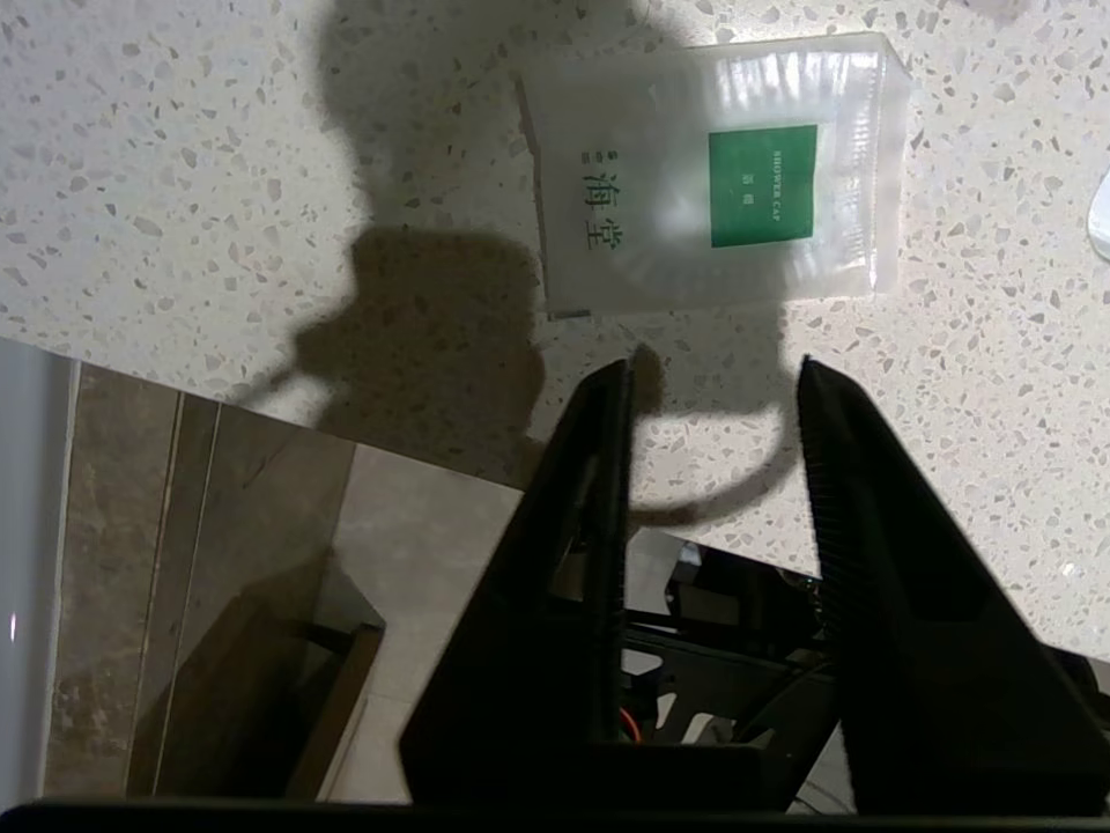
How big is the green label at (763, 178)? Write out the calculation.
Actual size ≈ 2.8 cm
Endpoints: (762, 130), (766, 242)
Apparent size = sqrt((766 - 762)^2 + (242 - 130)^2) = 112 px
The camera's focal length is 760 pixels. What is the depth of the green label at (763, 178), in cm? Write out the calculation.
Depth = focal length * actual size / apparent size = 760 * 2.8 / 112 = 19.0 cm
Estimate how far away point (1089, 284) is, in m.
0.22
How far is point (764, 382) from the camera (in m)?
0.23
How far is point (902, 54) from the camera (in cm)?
19.4
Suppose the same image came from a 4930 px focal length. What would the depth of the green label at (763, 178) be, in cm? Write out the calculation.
Depth = focal length * actual size / apparent size = 4930 * 2.8 / 112 = 123.2 cm
